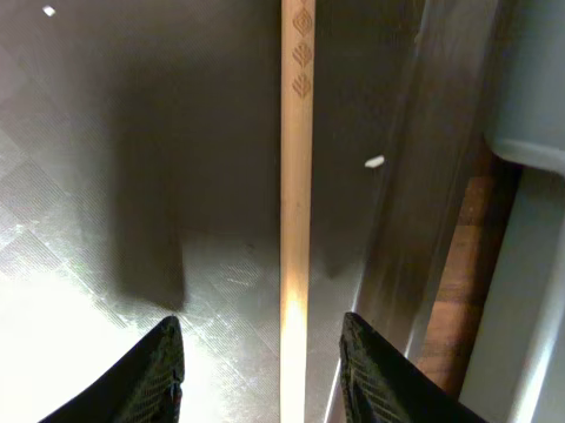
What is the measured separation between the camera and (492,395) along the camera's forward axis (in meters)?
0.113

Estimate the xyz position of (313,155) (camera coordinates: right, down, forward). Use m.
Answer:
(0.008, -0.015, 0.104)

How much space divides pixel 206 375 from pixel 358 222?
0.064m

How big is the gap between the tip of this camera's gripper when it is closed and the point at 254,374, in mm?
27

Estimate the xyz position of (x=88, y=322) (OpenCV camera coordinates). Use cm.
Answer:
(-5.2, 3.0, 9.9)

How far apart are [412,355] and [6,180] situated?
12.8cm

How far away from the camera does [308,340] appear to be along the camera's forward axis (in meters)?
0.118

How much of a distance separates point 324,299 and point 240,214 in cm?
3.7

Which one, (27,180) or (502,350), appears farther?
(502,350)

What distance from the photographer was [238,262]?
106 mm

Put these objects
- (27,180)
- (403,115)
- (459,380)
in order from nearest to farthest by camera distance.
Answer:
1. (27,180)
2. (403,115)
3. (459,380)

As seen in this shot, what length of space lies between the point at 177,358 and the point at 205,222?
0.035 meters

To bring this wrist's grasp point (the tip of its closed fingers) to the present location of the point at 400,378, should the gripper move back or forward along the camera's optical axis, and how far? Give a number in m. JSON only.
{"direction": "back", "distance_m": 0.030}

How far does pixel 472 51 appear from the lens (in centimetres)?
10.6

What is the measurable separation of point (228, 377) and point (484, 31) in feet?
0.398

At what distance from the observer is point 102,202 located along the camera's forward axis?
93mm

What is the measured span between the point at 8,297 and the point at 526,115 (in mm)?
143

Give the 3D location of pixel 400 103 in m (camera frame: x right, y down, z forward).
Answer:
(0.032, -0.029, 0.107)

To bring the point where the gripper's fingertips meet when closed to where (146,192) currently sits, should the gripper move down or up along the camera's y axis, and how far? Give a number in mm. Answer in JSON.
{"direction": "up", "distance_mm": 39}

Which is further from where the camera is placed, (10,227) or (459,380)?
(459,380)

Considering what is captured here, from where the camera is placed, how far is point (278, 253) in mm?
109

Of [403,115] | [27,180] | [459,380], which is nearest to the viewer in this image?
[27,180]

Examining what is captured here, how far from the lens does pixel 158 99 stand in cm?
9.1

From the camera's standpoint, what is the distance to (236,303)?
0.109m

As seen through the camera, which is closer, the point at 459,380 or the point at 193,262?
the point at 193,262

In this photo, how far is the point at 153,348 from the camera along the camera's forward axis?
73mm

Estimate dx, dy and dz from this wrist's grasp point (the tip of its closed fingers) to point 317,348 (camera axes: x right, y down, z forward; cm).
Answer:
(1.8, 0.8, 2.5)
